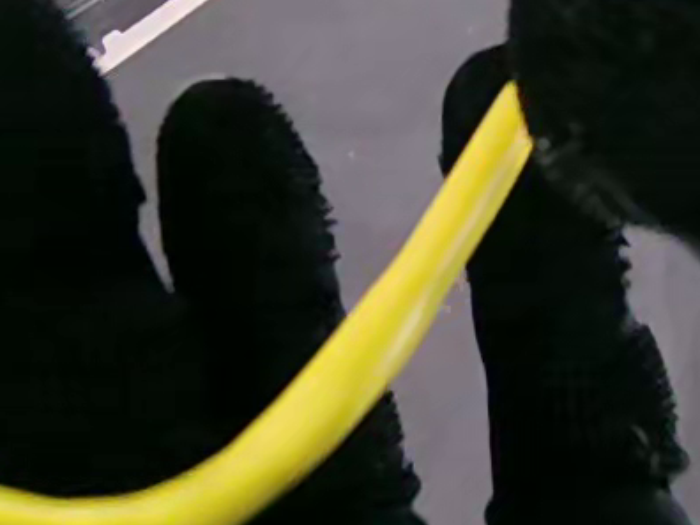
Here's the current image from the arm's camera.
1. From the camera's point of view, is pixel (216, 156) or pixel (135, 27) farther away?
Pixel (135, 27).
2. What's the distance from my viewpoint to pixel (36, 357)?
Estimated at 86 millimetres.
3. What is the depth value of pixel (467, 506)?
The camera is 561 millimetres from pixel (467, 506).
4. How far off is pixel (216, 156) from pixel (449, 412)?
It's about 482 millimetres.
5. How far from the camera would you say pixel (386, 91) is?
607 millimetres, roughly.
6. Estimate depth: pixel (368, 117).
It's roughly 594 millimetres from the lens.
7. Tell me the distance from the camera to pixel (449, 412).
The depth is 570 millimetres.
